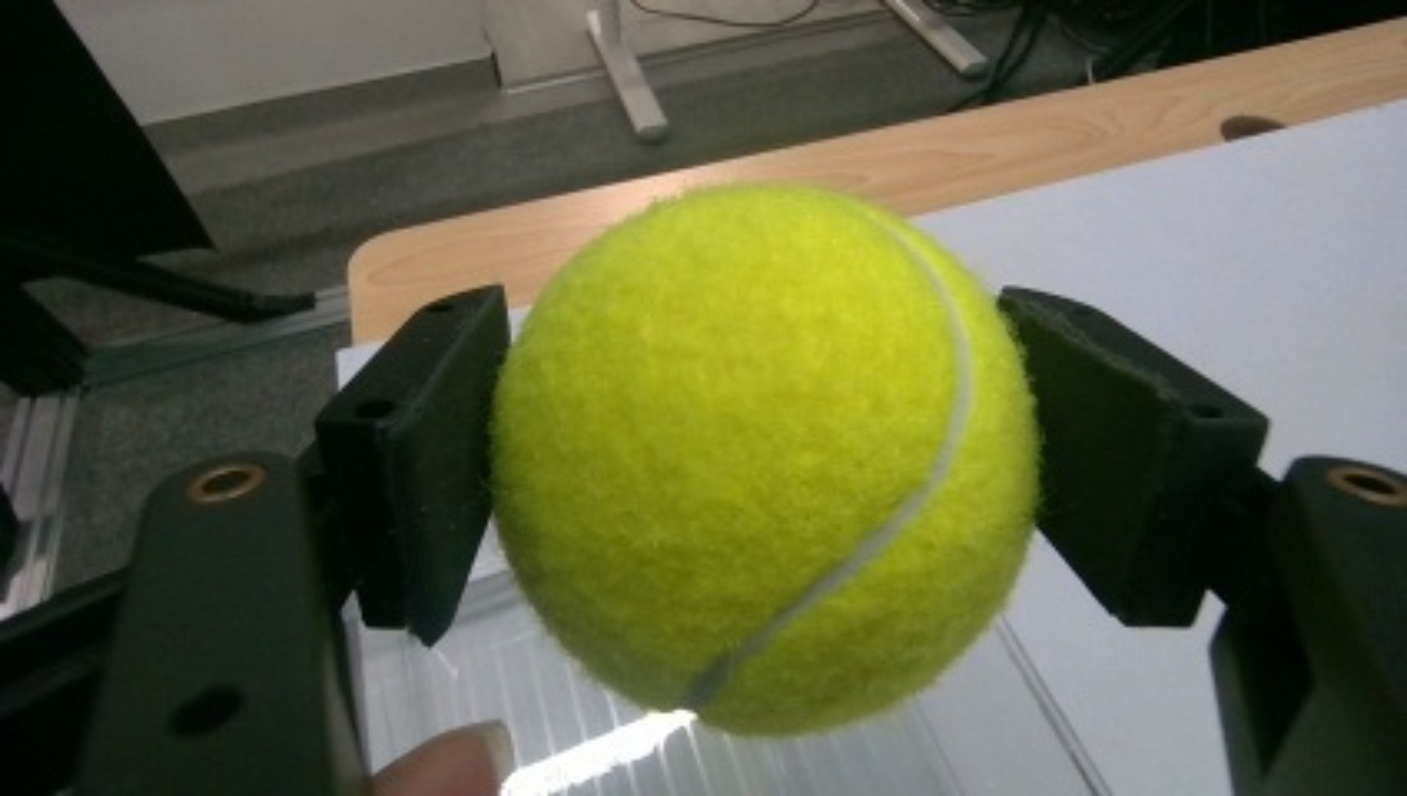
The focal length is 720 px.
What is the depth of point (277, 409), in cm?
115.7
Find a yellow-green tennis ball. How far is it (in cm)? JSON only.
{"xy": [764, 422], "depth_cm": 7.7}
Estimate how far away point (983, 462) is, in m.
0.08
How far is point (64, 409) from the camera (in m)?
1.11
